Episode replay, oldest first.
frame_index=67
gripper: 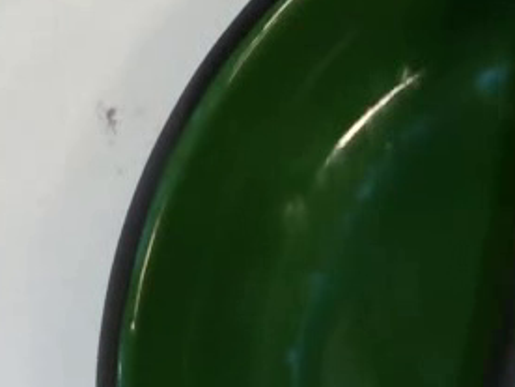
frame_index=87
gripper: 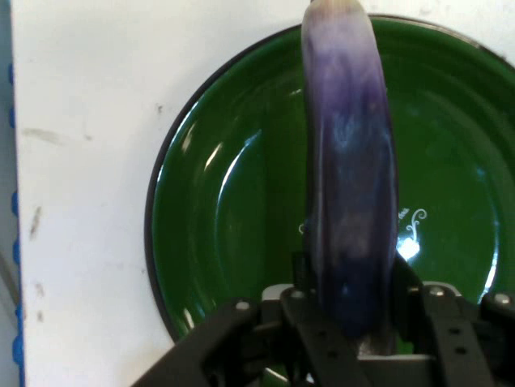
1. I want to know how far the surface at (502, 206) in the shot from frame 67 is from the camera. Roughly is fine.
23 cm
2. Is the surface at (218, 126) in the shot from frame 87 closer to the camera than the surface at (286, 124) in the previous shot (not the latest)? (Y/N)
N
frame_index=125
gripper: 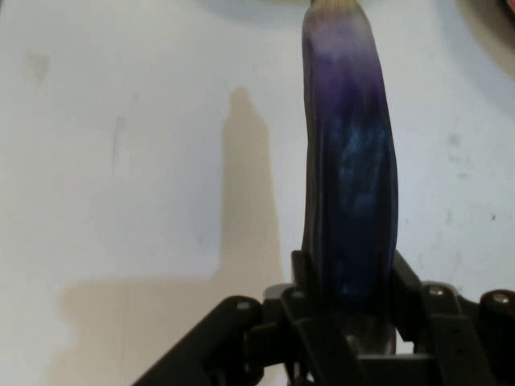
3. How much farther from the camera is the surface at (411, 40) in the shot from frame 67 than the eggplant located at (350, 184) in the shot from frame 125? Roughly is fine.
8 cm
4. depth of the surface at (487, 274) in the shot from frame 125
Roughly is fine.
34 cm
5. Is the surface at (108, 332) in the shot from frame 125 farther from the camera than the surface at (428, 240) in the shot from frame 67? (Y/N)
Y
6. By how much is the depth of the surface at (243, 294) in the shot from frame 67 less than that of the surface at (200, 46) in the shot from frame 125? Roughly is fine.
13 cm
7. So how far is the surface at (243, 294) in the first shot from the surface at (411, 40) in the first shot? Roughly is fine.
6 cm
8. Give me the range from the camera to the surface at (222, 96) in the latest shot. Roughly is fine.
35 cm
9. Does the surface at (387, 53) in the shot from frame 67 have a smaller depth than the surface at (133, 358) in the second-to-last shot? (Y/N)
Y
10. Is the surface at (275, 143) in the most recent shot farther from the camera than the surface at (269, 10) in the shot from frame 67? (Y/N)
Y
